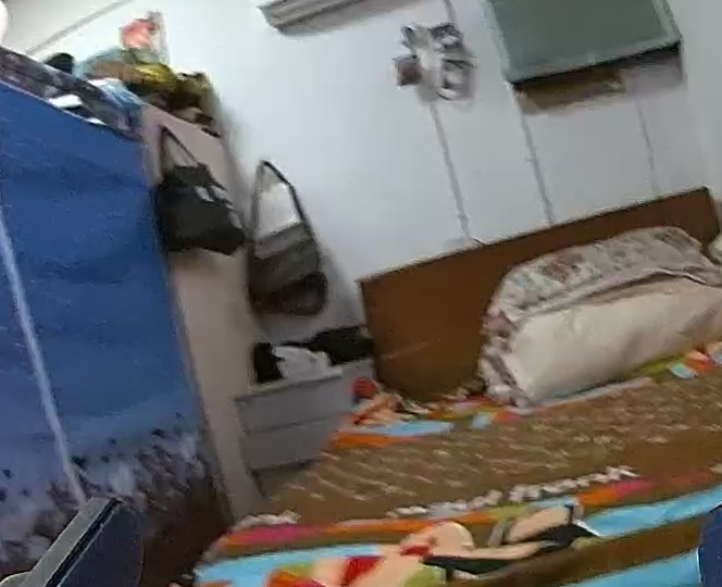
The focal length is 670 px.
Operator: Give me the depth of the surface at x=462, y=107. Measure in m. Round it.
Robot: 2.6 m
Operator: Tell me how far into the scene the surface at x=584, y=287 sits, measured from the camera. Measure in m. Round it.
Robot: 2.0 m
Operator: Can you tell how far the surface at x=252, y=454 is from the camera? Measure in m. Round it.
Robot: 2.3 m
Operator: what depth is the surface at x=391, y=277 at
Measure in m. Round it.
Robot: 2.6 m
Operator: Estimate the distance that separates the surface at x=96, y=19 and the surface at x=391, y=277. Measure in m. Round it.
Robot: 2.1 m
